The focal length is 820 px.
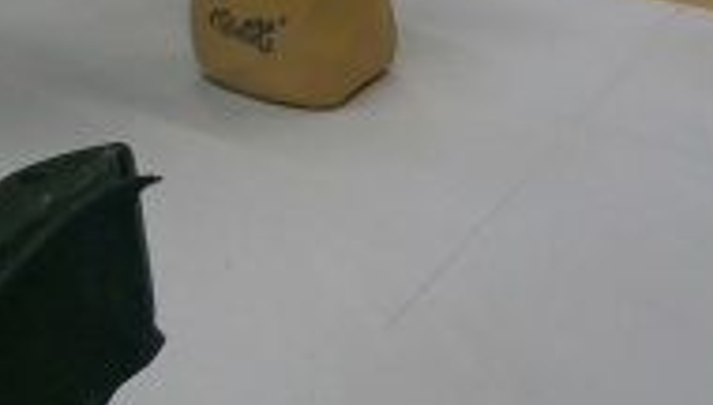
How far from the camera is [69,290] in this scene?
0.077 m

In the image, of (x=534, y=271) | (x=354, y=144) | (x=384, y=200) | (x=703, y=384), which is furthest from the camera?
(x=354, y=144)

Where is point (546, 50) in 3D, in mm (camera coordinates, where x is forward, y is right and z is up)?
(370, 89, 71)

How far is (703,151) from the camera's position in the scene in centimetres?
29.0

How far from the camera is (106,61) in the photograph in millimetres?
378

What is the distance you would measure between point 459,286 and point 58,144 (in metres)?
0.167

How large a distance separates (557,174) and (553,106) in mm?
50

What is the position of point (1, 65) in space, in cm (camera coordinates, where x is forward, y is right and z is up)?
(37.9, -15.3, 6.1)

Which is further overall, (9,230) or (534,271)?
(534,271)

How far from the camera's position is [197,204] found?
280 mm

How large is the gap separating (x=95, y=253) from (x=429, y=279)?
16.8 cm

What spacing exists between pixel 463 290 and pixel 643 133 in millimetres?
116

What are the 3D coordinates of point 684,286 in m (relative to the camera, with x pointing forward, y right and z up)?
(0.229, 0.096, -0.025)

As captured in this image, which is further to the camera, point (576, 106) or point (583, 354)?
point (576, 106)

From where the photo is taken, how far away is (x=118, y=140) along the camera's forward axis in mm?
320

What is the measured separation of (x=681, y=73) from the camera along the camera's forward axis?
0.343 metres

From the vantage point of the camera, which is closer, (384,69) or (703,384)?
(703,384)

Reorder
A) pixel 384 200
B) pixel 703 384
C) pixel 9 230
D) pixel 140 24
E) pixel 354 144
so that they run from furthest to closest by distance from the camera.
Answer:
pixel 140 24, pixel 354 144, pixel 384 200, pixel 703 384, pixel 9 230

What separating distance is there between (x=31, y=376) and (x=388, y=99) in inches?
10.76

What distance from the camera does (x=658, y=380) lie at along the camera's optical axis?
202 mm

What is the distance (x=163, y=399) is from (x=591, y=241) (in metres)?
0.130

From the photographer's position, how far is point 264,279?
24.6 cm

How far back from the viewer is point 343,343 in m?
0.223
